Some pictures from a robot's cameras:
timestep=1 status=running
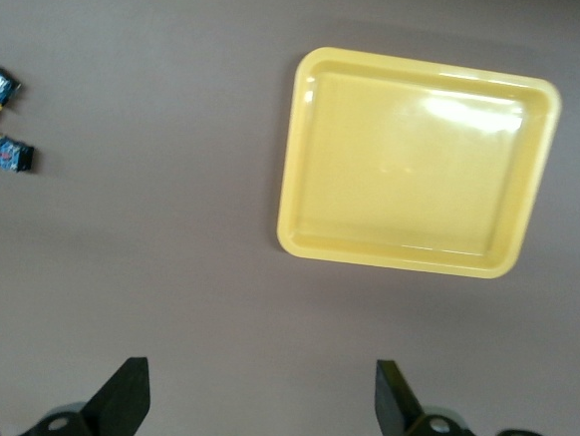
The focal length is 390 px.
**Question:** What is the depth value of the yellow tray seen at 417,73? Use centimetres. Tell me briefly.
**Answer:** Close to 47.3 centimeters.

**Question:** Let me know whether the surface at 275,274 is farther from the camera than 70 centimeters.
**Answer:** Nope

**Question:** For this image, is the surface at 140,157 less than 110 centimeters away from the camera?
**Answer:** Yep

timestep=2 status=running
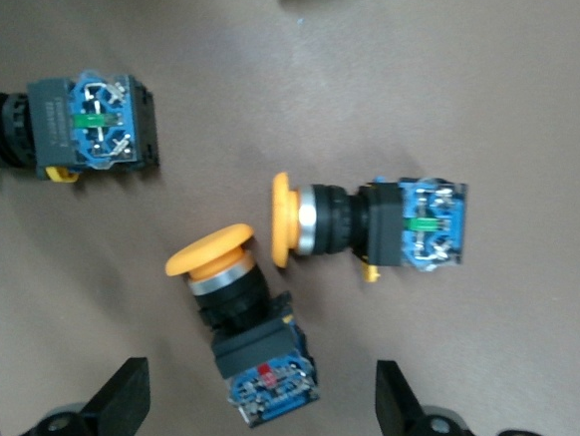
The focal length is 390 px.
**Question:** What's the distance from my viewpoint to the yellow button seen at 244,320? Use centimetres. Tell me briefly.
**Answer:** Roughly 15.4 centimeters from the viewpoint.

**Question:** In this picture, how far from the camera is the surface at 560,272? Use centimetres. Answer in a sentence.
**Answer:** That's 18.2 centimeters.

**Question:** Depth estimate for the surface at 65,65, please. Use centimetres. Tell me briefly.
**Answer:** Maybe 17.1 centimeters.

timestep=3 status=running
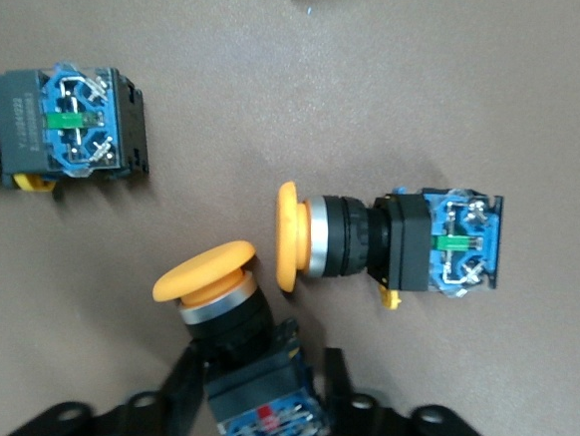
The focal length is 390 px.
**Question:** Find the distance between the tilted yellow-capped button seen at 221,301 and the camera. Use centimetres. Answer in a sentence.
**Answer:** The depth is 12.6 centimeters.

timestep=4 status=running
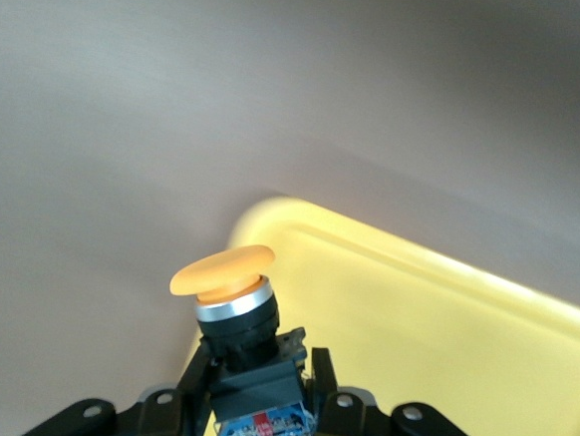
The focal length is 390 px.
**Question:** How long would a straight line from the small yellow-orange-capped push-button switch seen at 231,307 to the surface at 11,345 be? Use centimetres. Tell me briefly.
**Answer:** Approximately 26.9 centimeters.

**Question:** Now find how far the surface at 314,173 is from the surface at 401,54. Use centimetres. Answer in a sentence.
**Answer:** It comes to 10.1 centimeters.

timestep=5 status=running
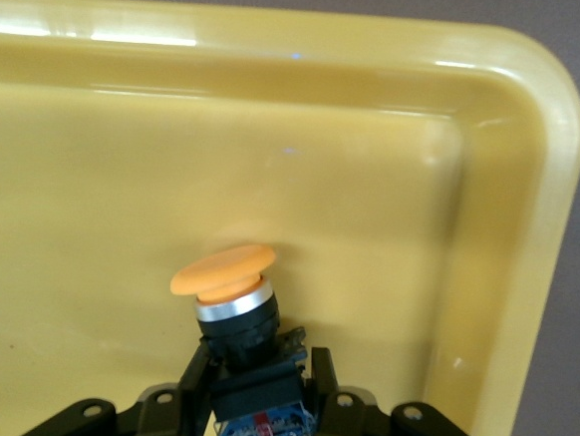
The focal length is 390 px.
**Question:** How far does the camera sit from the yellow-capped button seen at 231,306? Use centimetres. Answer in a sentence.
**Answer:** It's about 13.1 centimeters away.

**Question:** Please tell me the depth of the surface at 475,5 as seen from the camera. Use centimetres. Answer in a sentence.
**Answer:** I'd estimate 13.4 centimeters.

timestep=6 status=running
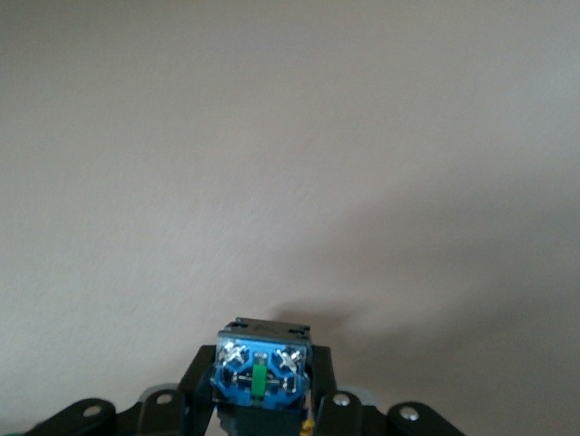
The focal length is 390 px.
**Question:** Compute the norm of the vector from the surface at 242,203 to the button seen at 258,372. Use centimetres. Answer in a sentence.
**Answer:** It's about 9.0 centimeters.

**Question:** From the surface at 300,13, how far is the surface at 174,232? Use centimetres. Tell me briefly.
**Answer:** roughly 13.0 centimeters

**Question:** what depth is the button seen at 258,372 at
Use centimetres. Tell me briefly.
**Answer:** About 13.3 centimeters from the camera.

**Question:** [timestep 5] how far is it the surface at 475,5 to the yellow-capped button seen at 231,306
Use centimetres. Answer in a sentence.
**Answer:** The distance is about 13.3 centimeters.

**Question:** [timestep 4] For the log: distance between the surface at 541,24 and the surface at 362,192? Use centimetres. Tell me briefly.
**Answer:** approx 16.6 centimeters

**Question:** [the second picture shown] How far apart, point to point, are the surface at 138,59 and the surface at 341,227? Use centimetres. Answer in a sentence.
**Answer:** The distance is about 11.6 centimeters.

